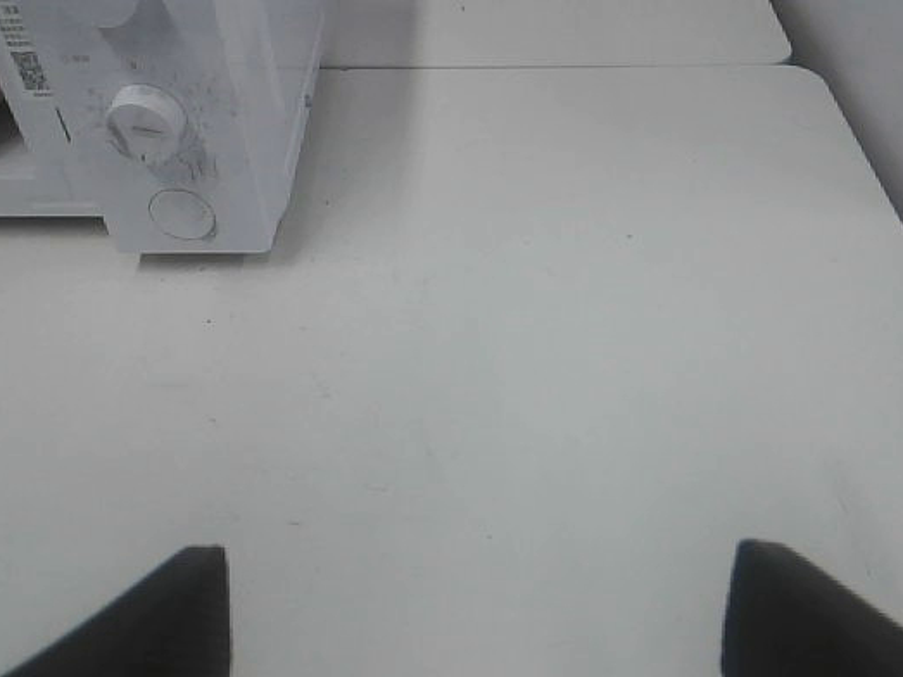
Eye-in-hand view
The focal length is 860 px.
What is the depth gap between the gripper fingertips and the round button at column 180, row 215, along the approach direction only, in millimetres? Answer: 401
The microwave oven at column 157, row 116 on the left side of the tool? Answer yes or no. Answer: Yes
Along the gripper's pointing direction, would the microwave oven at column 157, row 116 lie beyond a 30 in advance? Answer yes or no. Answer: No
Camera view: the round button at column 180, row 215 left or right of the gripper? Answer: left
